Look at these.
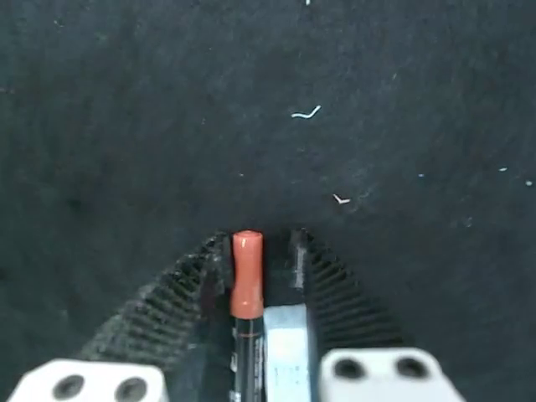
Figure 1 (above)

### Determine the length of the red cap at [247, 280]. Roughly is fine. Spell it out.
twenty-seven millimetres

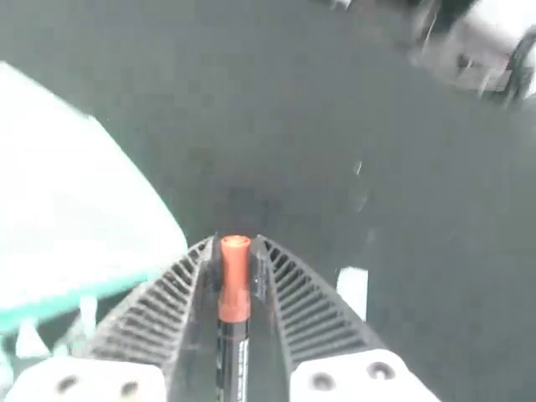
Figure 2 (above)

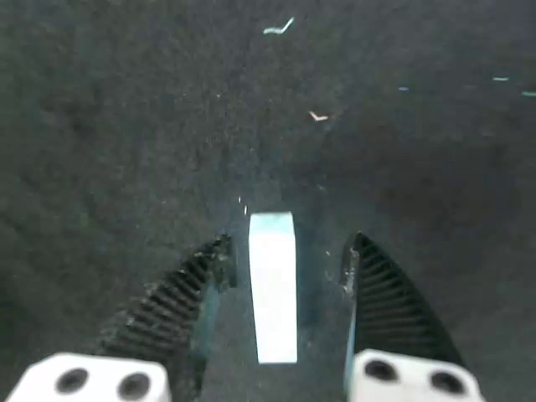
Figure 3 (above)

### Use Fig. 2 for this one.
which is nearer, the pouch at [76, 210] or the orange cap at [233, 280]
the orange cap

